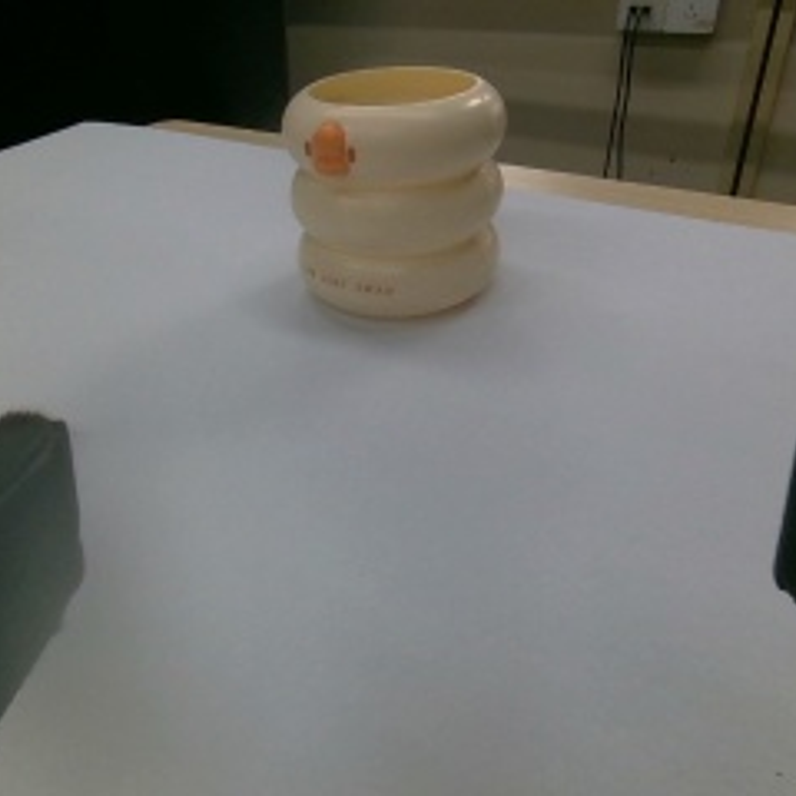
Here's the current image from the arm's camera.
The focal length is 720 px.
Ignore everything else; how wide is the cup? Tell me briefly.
About 9.5cm.
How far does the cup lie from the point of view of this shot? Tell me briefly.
31.4cm or so.
